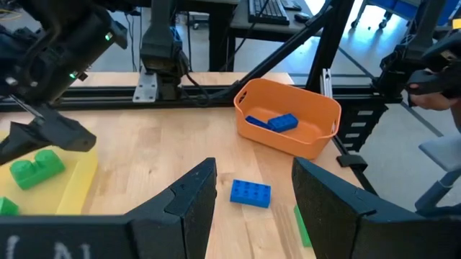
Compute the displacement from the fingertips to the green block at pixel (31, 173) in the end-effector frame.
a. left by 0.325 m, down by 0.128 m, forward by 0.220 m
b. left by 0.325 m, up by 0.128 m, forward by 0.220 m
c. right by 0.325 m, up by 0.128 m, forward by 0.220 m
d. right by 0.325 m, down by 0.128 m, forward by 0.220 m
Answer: a
